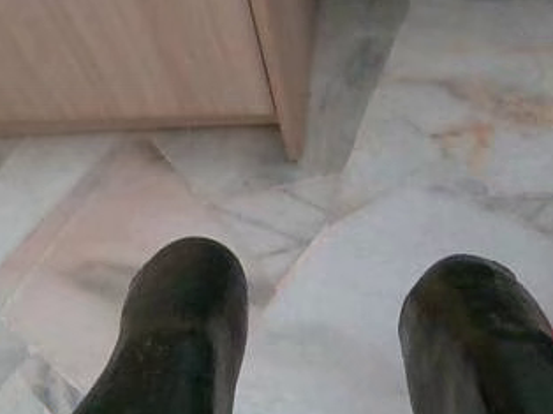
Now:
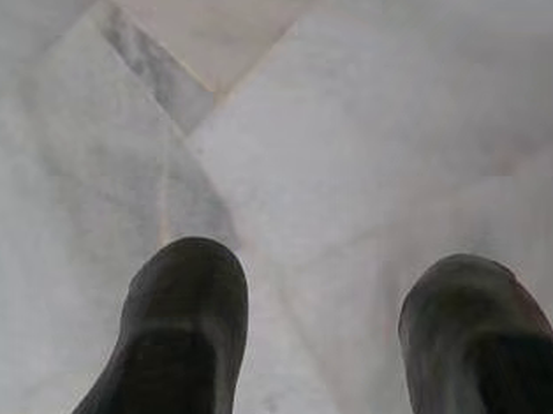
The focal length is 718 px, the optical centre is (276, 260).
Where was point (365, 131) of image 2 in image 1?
out of view
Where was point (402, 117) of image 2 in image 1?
out of view
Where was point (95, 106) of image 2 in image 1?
out of view
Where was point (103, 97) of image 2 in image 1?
out of view
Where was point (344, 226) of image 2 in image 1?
out of view
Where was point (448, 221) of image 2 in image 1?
out of view
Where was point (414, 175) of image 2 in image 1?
out of view
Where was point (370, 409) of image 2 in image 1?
out of view
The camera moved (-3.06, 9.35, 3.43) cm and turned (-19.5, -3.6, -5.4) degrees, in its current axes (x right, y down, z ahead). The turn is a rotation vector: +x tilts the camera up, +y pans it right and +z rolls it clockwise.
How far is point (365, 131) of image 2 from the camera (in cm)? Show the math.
In image 1: out of view, so can't triangulate
Depth by eye ≈ 70.8 cm
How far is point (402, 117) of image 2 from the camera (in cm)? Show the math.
In image 1: out of view, so can't triangulate
Depth by eye ≈ 70.4 cm
